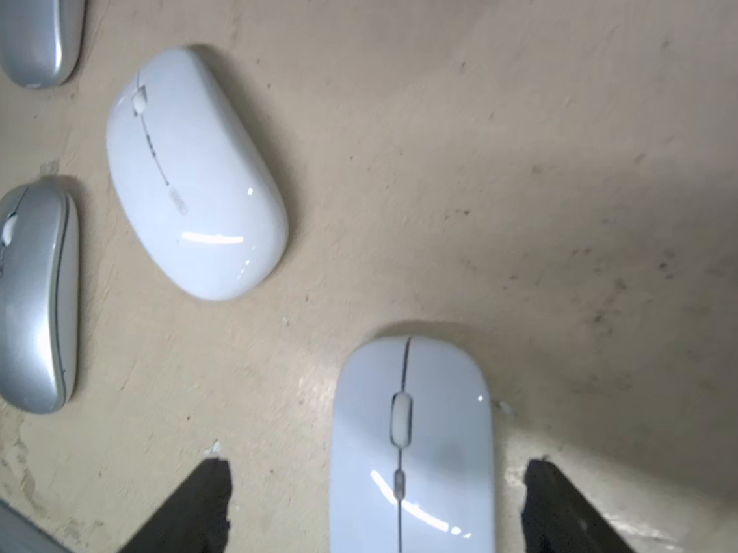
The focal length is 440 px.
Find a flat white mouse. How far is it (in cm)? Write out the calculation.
Location: (411, 483)
Opposite edges: (328, 486), (496, 483)
Apparent span = sqrt((496 - 328)**2 + (486 - 483)**2) = 168 px
True span ~ 5.5 cm
Depth = focal length * true span / apparent span = 440 * 5.5 / 168 = 14.4 cm
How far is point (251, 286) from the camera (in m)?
0.181
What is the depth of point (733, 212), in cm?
13.2
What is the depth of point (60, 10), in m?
0.222
